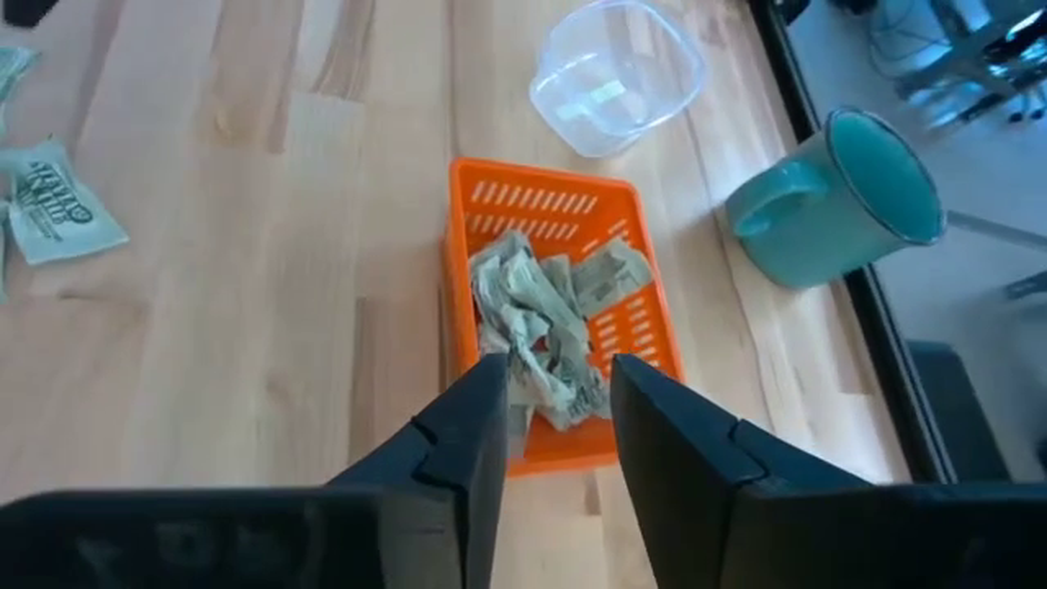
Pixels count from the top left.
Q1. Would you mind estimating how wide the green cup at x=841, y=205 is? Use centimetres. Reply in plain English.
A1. The green cup at x=841, y=205 is roughly 9 centimetres across.

